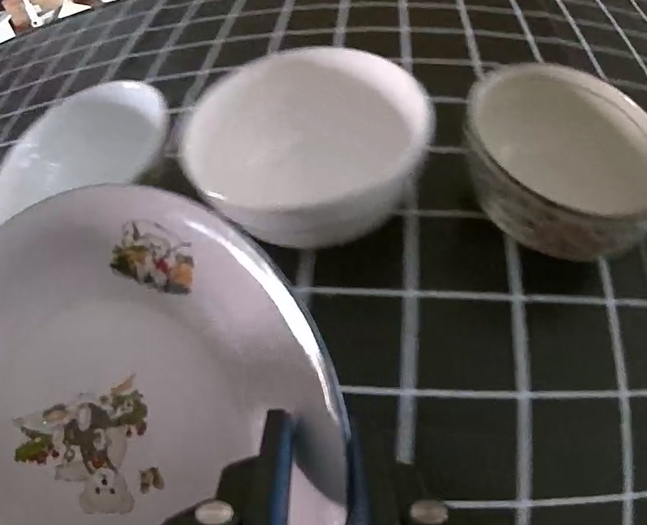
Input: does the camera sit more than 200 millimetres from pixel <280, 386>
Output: no
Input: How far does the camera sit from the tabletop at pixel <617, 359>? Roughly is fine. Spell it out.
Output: one hundred eighty-one millimetres
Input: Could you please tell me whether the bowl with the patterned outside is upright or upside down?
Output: It is upright, with its open side facing up.
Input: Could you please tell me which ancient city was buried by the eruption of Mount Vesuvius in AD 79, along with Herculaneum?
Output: Pompeii
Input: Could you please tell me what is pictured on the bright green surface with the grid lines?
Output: The gridded surface is actually black, with pale lines.
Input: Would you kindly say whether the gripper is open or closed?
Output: The gripper looks open, with a gap between its two fingers.
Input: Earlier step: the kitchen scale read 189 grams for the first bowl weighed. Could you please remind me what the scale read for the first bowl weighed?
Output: The scale read 189 grams for the first bowl.
